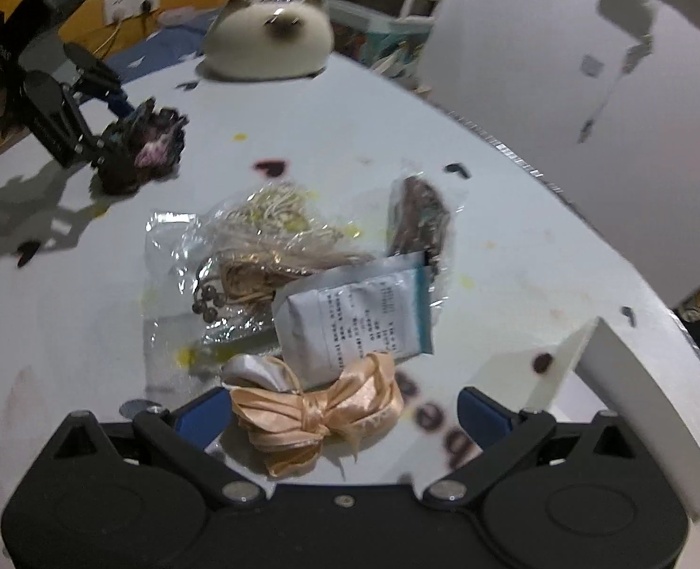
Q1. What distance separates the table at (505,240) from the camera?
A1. about 0.321 m

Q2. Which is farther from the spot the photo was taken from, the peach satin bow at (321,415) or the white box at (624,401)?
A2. the white box

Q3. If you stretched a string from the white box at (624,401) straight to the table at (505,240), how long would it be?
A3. about 0.193 m

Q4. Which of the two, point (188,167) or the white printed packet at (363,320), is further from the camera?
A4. point (188,167)

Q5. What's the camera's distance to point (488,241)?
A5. about 0.314 m

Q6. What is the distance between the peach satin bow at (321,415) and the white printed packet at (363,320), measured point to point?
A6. about 0.064 m

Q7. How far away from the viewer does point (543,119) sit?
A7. about 0.838 m

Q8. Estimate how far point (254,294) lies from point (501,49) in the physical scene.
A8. about 1.052 m

